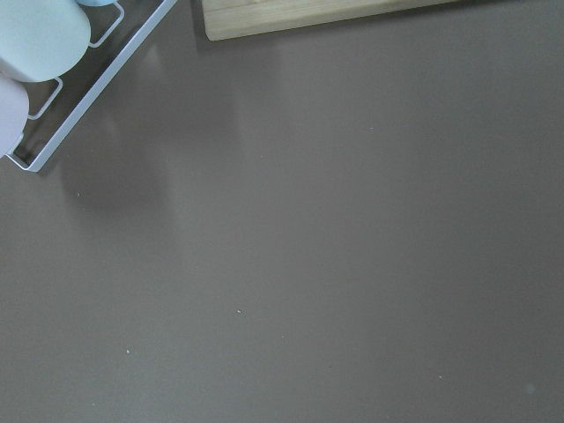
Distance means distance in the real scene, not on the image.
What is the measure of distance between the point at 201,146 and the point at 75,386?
0.827 feet

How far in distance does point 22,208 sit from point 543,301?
48.5cm

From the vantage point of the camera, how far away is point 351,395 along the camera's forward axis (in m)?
0.367

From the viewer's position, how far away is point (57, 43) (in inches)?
11.29

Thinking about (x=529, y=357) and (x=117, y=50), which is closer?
(x=529, y=357)

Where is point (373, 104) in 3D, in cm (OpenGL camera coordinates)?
(8.3, 10.0, -37.3)

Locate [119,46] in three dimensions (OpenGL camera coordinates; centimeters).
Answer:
(-15.3, 15.8, -38.5)

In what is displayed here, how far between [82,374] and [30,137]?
227 millimetres

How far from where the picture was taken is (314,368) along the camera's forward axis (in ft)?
1.213

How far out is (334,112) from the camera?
375 mm

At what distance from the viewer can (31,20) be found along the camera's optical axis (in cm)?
26.6

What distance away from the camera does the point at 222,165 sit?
37.9cm

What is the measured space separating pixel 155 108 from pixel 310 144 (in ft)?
0.488

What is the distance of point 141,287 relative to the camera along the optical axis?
0.380 meters

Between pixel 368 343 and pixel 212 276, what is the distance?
153 mm

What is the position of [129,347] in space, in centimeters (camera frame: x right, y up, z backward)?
(-14.1, -12.4, -37.9)

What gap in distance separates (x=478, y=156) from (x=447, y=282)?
116 mm

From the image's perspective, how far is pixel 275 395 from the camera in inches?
14.60

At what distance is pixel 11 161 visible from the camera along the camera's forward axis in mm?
389
